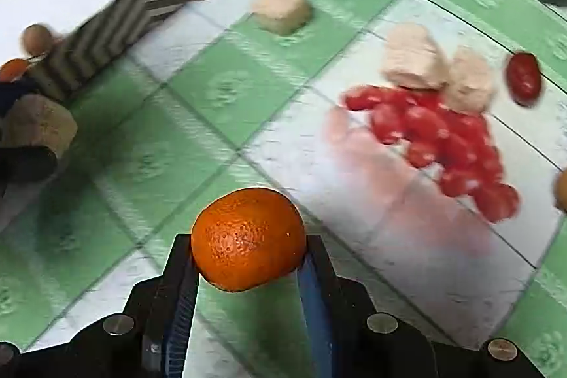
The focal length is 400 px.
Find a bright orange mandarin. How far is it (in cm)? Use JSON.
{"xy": [248, 247], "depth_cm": 10.3}
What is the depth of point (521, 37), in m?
0.184
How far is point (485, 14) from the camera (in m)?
0.195
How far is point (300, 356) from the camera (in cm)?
13.7
